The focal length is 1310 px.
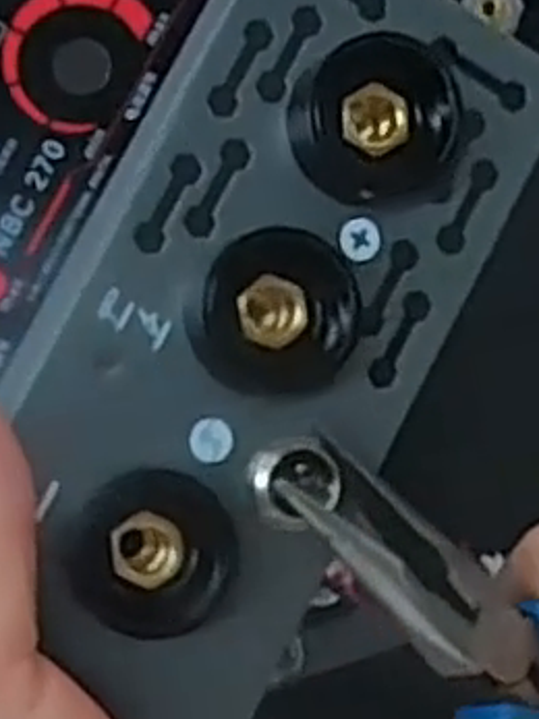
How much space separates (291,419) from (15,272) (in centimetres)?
6.0

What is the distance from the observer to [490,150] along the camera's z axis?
26.8 centimetres

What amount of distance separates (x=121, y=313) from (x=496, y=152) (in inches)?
3.28

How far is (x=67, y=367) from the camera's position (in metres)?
0.243

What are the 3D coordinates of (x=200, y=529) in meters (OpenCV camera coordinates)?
(-0.013, 0.031, 0.240)

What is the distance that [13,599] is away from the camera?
8.70 inches

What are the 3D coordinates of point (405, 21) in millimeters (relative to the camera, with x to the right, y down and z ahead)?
(26, -67, 264)

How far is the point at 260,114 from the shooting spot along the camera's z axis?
10.00 inches

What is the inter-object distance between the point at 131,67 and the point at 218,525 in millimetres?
90

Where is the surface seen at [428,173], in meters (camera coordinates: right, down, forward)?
(0.031, -0.037, 0.262)

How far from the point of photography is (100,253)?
0.247m

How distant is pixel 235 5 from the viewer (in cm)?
25.4

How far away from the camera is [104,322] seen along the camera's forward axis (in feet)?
0.799

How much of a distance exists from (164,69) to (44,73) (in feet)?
0.077

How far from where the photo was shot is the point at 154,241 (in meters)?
0.247

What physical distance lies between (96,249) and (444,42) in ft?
0.269

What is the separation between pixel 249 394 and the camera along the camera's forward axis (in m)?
0.251
